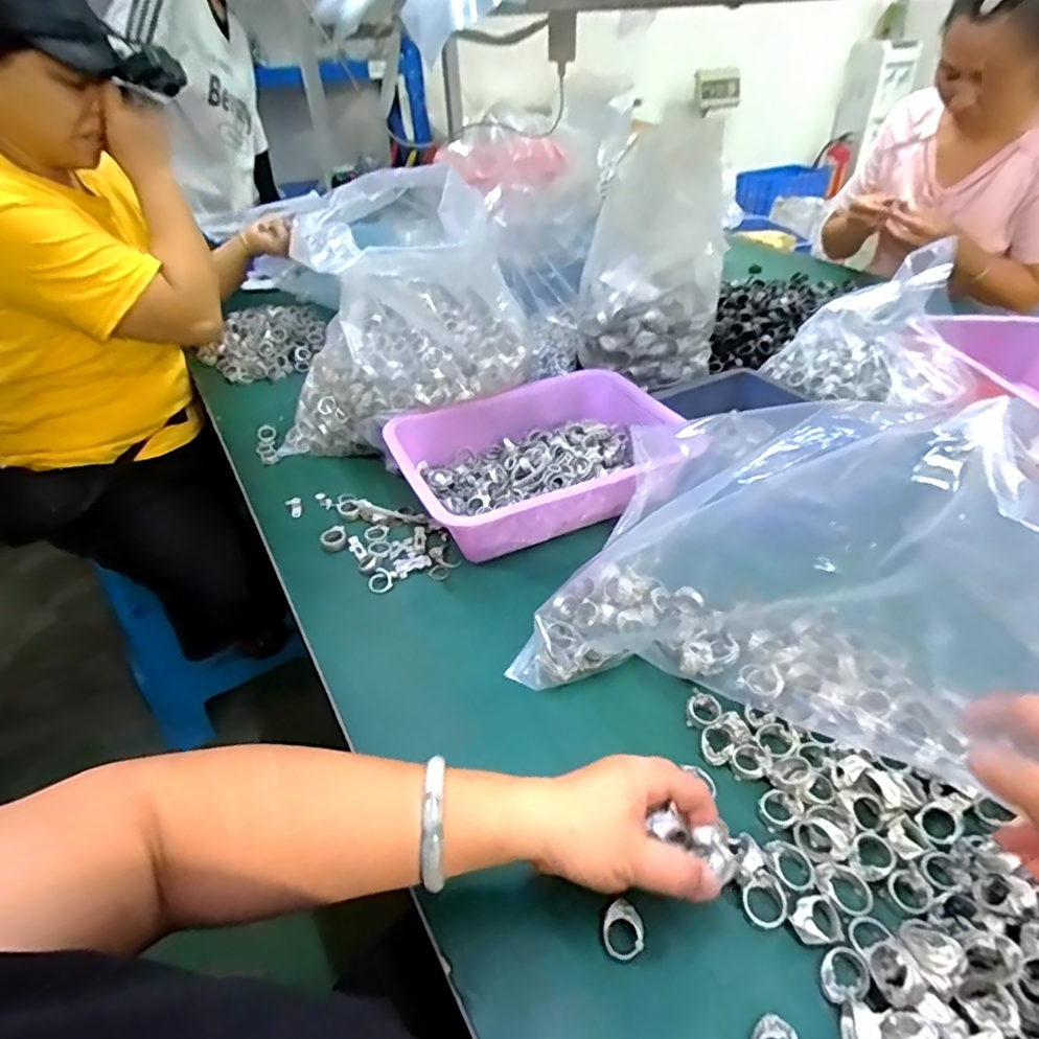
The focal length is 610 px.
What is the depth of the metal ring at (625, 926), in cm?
35.1
